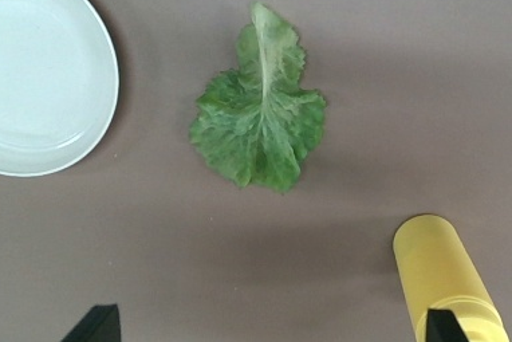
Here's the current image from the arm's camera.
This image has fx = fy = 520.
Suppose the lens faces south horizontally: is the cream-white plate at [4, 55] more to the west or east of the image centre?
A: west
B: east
B
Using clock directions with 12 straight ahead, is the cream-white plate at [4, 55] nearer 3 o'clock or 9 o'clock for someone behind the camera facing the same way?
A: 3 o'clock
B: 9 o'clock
B
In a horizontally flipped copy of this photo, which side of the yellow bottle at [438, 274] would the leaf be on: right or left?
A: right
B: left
A
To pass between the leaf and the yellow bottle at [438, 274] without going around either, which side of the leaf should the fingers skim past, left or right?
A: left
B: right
B
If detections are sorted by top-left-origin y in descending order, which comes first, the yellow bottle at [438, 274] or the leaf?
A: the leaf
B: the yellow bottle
B
